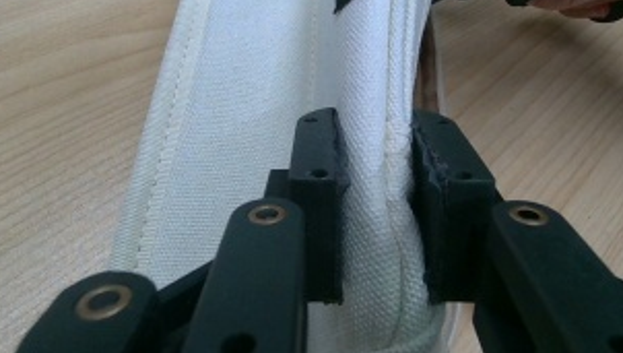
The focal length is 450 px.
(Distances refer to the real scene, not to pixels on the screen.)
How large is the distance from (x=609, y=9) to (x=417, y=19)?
15.2 centimetres

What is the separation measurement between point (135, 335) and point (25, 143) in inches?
5.09

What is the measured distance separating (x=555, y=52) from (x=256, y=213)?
0.229 meters

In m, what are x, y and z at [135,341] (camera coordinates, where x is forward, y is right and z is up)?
(0.058, -0.022, -0.020)

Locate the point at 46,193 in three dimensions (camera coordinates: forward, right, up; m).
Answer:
(0.154, -0.087, -0.005)

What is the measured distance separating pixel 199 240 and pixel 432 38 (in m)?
0.150

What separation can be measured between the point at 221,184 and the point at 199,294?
3.52 inches

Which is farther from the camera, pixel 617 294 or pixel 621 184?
pixel 621 184

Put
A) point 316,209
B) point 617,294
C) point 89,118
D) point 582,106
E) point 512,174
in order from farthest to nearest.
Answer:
point 582,106, point 512,174, point 89,118, point 316,209, point 617,294

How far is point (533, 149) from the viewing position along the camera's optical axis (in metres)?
0.206

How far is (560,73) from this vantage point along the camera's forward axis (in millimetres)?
232

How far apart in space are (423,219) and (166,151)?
107mm

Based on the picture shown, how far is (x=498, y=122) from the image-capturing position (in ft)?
0.682

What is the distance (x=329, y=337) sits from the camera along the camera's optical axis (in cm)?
9.9

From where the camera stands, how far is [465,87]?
0.698ft

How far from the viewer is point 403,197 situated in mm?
96

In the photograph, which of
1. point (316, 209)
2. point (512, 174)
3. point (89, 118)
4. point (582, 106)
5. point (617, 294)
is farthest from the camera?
point (582, 106)

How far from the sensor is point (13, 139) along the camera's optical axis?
15.8 cm

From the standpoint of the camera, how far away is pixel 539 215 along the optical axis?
0.241ft

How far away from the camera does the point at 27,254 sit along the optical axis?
0.478 feet

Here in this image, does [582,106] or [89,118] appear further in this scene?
[582,106]

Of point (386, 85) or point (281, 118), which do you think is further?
point (281, 118)

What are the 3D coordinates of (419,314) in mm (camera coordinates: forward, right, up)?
(90, 22, -28)
